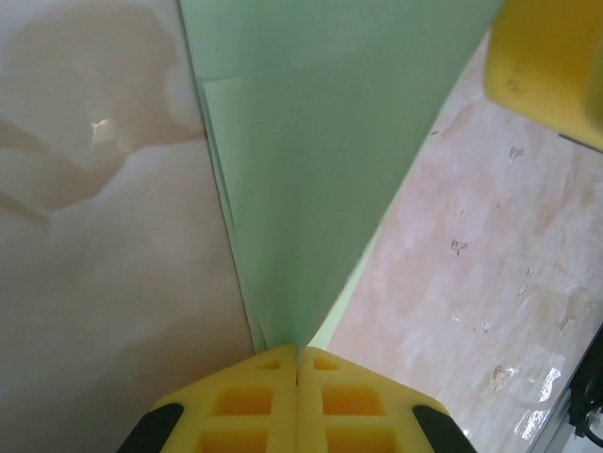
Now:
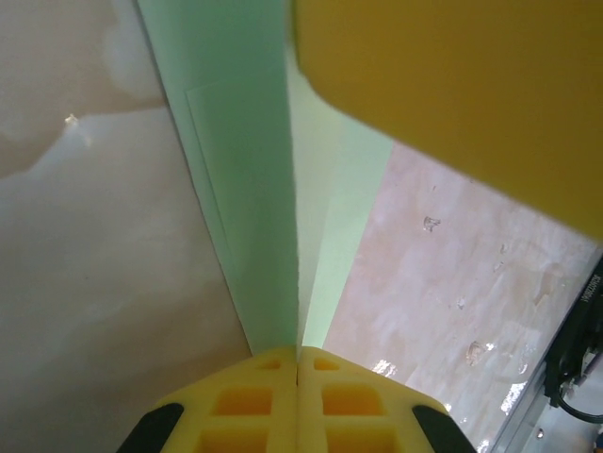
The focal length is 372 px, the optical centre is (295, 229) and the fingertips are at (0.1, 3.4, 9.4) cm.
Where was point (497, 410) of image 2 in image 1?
[520, 437]
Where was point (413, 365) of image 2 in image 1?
[437, 388]
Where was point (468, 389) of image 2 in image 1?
[491, 414]
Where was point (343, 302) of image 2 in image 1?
[370, 322]
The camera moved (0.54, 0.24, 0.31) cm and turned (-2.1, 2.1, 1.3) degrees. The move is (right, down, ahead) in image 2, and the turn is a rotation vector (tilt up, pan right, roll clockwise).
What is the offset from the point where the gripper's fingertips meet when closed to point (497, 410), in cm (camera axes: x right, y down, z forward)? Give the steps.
In image 1: (520, 437)
Lens distortion: small
Without the rotation = (520, 437) rotated by (2.1, -2.1, -1.3) degrees = (502, 411)
Parallax in x = 502 − 497 = 5 px, too small to triangulate
Depth by eye ≈ 24.5 cm
Right of the camera ≈ 13.5 cm
Down from the camera ≈ 12.0 cm
Offset = (right, down, depth) − fingertips = (13.5, 12.0, 24.5) − (0.1, 3.4, 9.4) = (13.4, 8.6, 15.1) cm
Would the fingertips close on that exact spot? no
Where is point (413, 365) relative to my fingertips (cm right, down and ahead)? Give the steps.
In image 1: (437, 388)
Lens distortion: small
Without the rotation = (437, 388) rotated by (2.1, -2.1, -1.3) degrees = (423, 367)
Parallax in x = 423 − 413 = 10 px
Pixels from centre = 423 − 295 = 128 px
Depth = (focal length × move right − pixels from centre × move ahead) ÷ parallax = (372 × 0.54 − 128 × 0.31) ÷ 10 = (200.88 − 39.68) ÷ 10 = 161.2 ÷ 10 = 16.1 cm
Right of the camera = (x − centre x) × depth ÷ focal length = (413 − 295) × 16.1 ÷ 372 = 5.1 cm
Down from the camera = (y − centre y) × depth ÷ focal length = (365 − 229) × 16.1 ÷ 372 = 5.9 cm
Offset = (right, down, depth) − fingertips = (5.1, 5.9, 16.1) − (0.1, 3.4, 9.4) = (5.0, 2.5, 6.7) cm
Would the fingertips close on that exact spot? no
